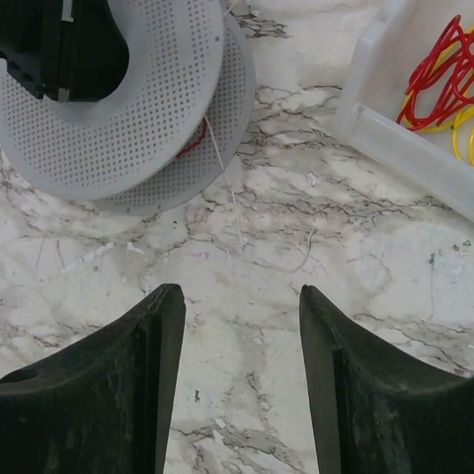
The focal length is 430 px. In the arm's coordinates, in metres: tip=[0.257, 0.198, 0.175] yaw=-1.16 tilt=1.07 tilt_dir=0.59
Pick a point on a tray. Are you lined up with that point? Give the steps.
Tray: at (416, 157)
Where the gripper would land, going straight down: (324, 303)
Offset right in the picture ≈ 0.065 m
Offset up in the picture ≈ 0.083 m
Picture right, in the arm's axes = (cos(yaw), sin(yaw)) = (cos(-1.16), sin(-1.16)) = (0.399, -0.917)
Picture up, in the arm's axes = (-sin(yaw), cos(yaw)) = (0.917, 0.399)
Move = offset right × picture right + offset up × picture up = 0.065 × (0.399, -0.917) + 0.083 × (0.917, 0.399) = (0.102, -0.026) m
New position = tip + move = (0.257, 0.198) + (0.102, -0.026) = (0.359, 0.172) m
Length of the move = √(0.102² + (-0.026)²) = 0.105 m
Lined up (within 0.02 m)? 0.105 ≥ 0.02, so no
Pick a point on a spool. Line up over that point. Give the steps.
Spool: at (130, 109)
Where the gripper would land, going straight down: (324, 303)
Offset right in the picture ≈ -0.113 m
Offset up in the picture ≈ 0.131 m
Picture right, in the arm's axes = (cos(yaw), sin(yaw)) = (cos(-1.16), sin(-1.16)) = (0.399, -0.917)
Picture up, in the arm's axes = (-sin(yaw), cos(yaw)) = (0.917, 0.399)
Move = offset right × picture right + offset up × picture up = -0.113 × (0.399, -0.917) + 0.131 × (0.917, 0.399) = (0.075, 0.156) m
New position = tip + move = (0.257, 0.198) + (0.075, 0.156) = (0.332, 0.354) m
Length of the move = √(0.075² + 0.156²) = 0.173 m
Lined up before moving (within 0.02 m)? 0.173 ≥ 0.02, so no
